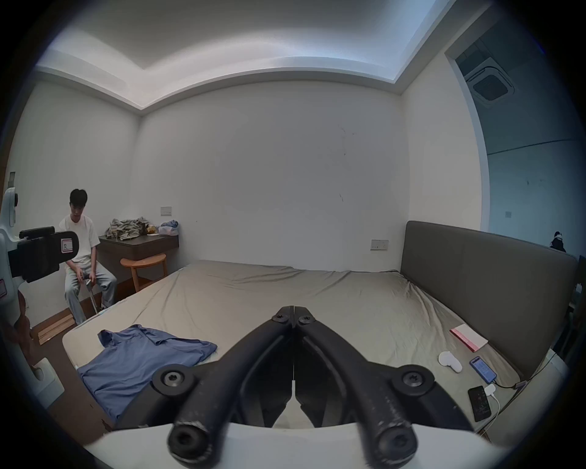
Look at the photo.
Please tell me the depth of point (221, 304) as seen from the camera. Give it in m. Around 0.871 m.
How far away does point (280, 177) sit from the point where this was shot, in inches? Maybe 57.0 in.
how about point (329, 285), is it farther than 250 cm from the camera no
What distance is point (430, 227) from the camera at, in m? Somewhere near 1.021 m.
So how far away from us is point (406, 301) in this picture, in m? Around 0.916 m.
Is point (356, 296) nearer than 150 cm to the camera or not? yes
